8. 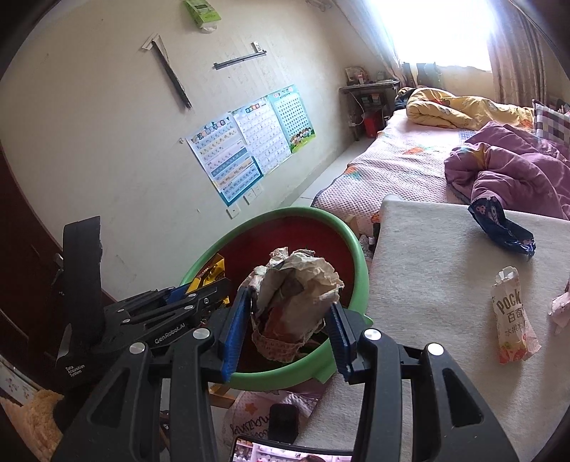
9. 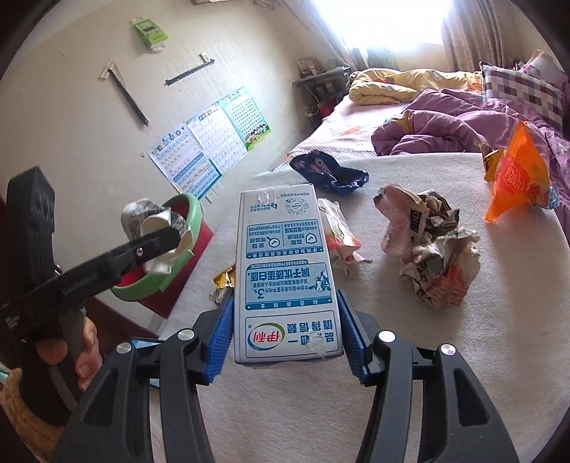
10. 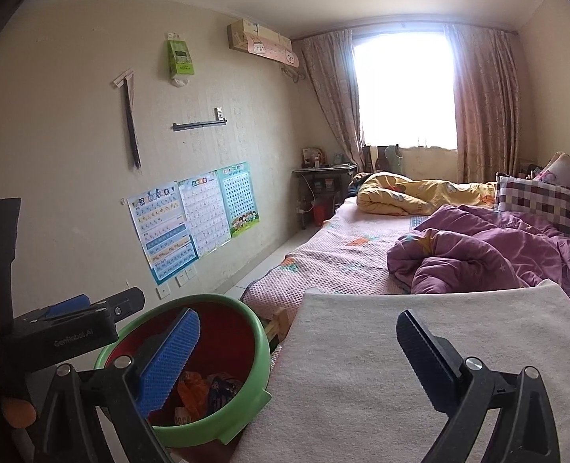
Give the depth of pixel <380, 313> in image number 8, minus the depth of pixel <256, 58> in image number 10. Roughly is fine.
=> -1801 mm
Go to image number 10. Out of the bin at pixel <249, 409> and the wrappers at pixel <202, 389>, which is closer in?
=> The bin
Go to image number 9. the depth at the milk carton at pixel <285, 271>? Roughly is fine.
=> 109 mm
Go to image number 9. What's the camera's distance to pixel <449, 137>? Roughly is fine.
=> 505 mm
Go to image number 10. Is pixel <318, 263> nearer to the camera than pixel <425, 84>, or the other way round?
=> Pixel <318, 263>
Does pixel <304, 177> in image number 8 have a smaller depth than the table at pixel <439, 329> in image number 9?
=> No
